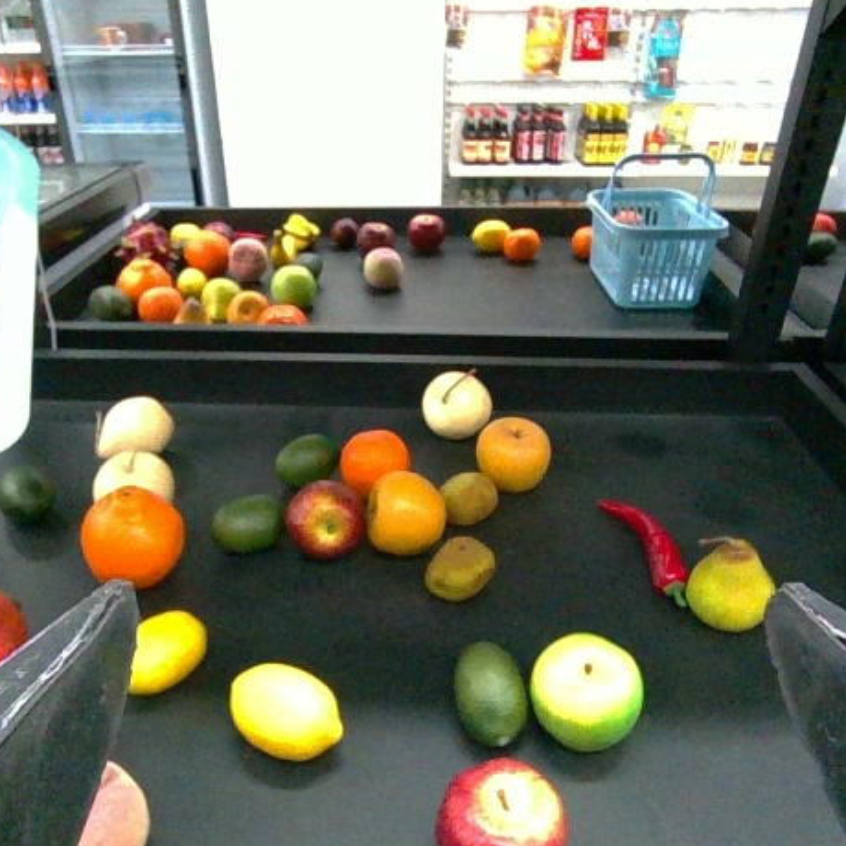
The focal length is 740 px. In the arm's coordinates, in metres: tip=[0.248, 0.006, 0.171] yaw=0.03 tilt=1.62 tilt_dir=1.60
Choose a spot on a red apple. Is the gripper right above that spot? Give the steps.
Red apple: at (499, 823)
Going straight down, the gripper lands: below the image
Gap right in the image ≈ 0.051 m
Gap up in the image ≈ 0.216 m
Image right, in the arm's axes = (cos(yaw), sin(yaw)) = (cos(0.03), sin(0.03)) = (1.000, 0.030)
Image up, in the arm's axes = (-sin(yaw), cos(yaw)) = (-0.030, 1.000)
Move = gap right × image right + gap up × image up = 0.051 × (1.000, 0.030) + 0.216 × (-0.030, 1.000) = (0.045, 0.218) m
New position = tip + move = (0.248, 0.006) + (0.045, 0.218) = (0.293, 0.224) m
Distance to move = √(0.045² + 0.218²) = 0.223 m
Lined up (within 0.02 m)? 0.223 ≥ 0.02, so no
